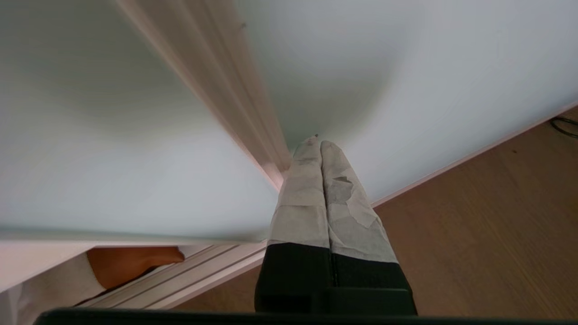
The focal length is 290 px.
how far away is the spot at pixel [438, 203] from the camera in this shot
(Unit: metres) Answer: ~0.921 metres.
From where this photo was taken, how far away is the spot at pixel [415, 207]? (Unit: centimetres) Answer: ~91.7 centimetres.
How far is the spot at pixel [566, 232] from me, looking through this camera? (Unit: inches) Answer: ~34.7 inches.
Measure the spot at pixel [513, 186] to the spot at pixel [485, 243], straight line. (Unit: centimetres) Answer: ~20.9 centimetres.
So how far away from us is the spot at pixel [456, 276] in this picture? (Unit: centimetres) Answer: ~86.0 centimetres.
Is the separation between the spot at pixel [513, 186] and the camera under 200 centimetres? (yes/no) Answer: Yes.
